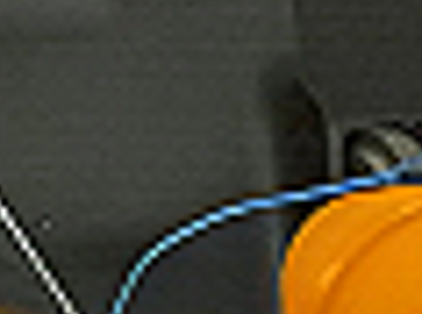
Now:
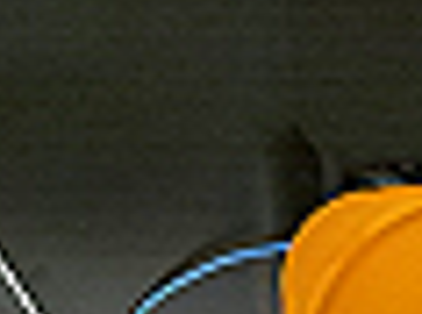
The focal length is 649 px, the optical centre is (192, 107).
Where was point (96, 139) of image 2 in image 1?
[100, 94]
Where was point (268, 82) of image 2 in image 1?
[271, 39]
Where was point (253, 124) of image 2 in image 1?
[256, 81]
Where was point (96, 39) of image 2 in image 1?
out of view
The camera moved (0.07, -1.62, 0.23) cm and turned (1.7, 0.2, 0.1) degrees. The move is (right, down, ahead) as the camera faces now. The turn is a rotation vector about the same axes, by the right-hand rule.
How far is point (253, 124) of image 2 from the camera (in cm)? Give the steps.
Same point in image 1: (256, 81)
Lens distortion: small
Without the rotation = (256, 81) rotated by (-1.7, -0.2, -0.1) degrees = (254, 100)
Disparity in y = 100 − 124 = -24 px
Pixels from centre = 100 − 107 = -7 px
Depth = (focal length × move down − pixels from centre × move ahead) ÷ disparity = (649 × (-1.62) − (-7) × 0.23) ÷ (-24) = (-1051.38 − (-1.61)) ÷ (-24) = -1049.77 ÷ (-24) = 43.7 cm
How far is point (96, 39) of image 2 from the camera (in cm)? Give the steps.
Same point in image 1: out of view, so can't triangulate
Depth ≈ 43.4 cm
